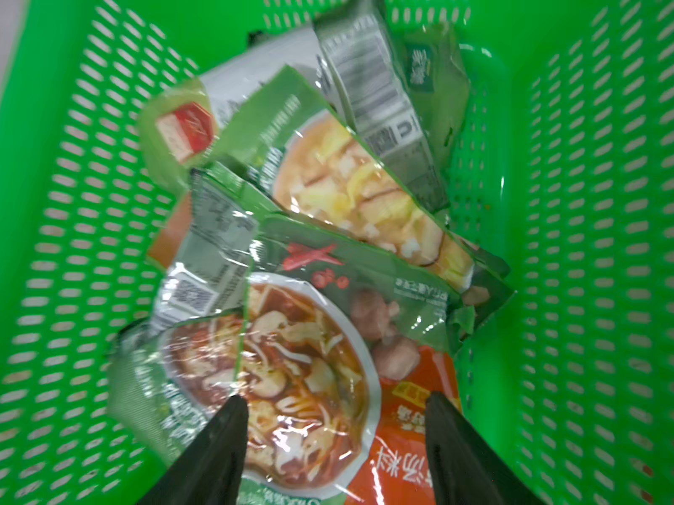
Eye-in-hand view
The spot at pixel <184, 466> has a depth from the camera of 65 mm.
The spot at pixel <23, 242> has a depth from the camera of 114 mm.
The spot at pixel <15, 88> has a depth from the camera of 112 mm.
The spot at pixel <658, 267> has a depth from the camera of 92 mm.
The spot at pixel <607, 25> has a depth from the camera of 117 mm.
The spot at pixel <486, 198> has a depth from the camera of 169 mm.
The spot at pixel <597, 421> has a depth from the camera of 105 mm.
